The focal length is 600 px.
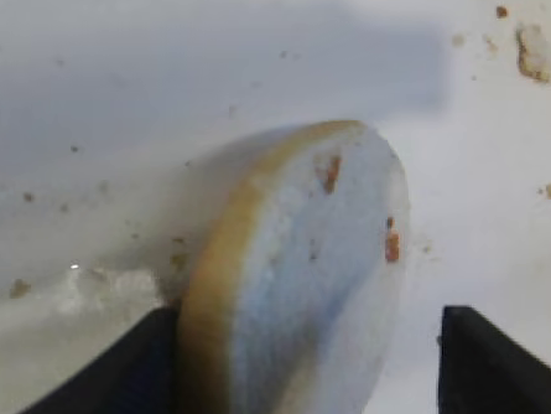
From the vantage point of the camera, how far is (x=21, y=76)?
0.14 metres

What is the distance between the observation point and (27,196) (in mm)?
148

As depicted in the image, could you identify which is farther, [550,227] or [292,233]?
[550,227]

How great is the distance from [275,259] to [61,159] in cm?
6.3

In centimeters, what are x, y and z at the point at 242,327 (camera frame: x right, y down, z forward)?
(-0.6, 2.2, 11.1)

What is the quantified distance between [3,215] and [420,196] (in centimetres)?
11.4

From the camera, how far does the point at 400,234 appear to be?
177 mm

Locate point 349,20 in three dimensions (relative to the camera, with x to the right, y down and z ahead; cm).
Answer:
(2.0, -5.0, 16.1)

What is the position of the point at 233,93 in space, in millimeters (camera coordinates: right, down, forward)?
(-11, -29, 157)

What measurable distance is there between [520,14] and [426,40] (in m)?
0.03

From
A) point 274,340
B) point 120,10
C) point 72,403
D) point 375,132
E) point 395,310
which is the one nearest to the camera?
point 72,403

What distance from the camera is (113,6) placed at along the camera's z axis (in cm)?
14.3

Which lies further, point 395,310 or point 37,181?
point 395,310

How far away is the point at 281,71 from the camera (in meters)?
0.16

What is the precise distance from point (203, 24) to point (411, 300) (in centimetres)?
10.5

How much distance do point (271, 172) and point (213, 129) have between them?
37 mm

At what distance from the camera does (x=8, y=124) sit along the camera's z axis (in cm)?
14.2

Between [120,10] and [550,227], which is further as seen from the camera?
[550,227]

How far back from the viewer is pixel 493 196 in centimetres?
19.1

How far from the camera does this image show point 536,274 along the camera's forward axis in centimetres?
20.6

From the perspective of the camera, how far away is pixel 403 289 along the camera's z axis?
0.19 m

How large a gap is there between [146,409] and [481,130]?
13.2 cm

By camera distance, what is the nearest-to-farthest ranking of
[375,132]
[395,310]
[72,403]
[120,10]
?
[72,403]
[120,10]
[375,132]
[395,310]
